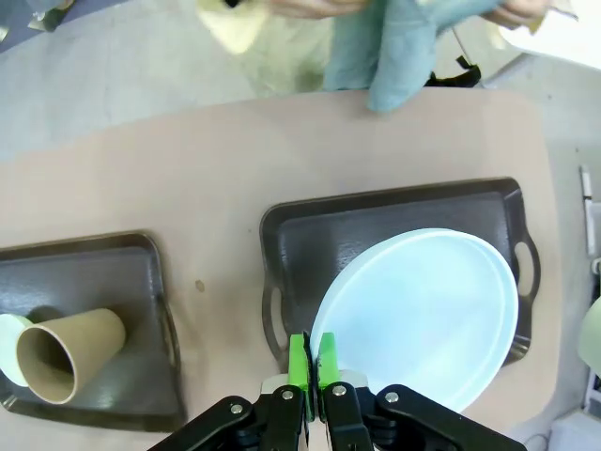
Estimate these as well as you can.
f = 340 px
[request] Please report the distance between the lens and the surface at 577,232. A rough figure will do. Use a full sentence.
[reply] The camera is separated from the surface at 577,232 by 1283 millimeters.
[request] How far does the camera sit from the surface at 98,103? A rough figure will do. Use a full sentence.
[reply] By my estimate, the surface at 98,103 is 1188 millimeters from the camera.
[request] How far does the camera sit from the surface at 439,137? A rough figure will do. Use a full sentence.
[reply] The surface at 439,137 has a depth from the camera of 482 millimeters.
